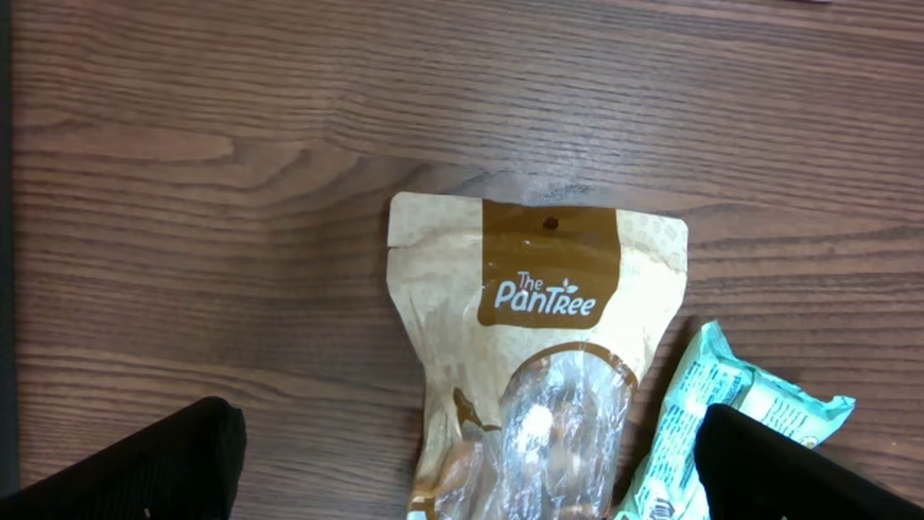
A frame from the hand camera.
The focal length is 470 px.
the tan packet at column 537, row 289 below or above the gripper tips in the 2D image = above
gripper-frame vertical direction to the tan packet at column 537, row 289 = down
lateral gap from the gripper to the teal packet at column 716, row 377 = right by 13cm
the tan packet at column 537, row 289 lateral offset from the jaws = right by 3cm
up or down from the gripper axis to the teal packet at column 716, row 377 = down
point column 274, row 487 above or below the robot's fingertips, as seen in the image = below
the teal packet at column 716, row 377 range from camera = 23cm
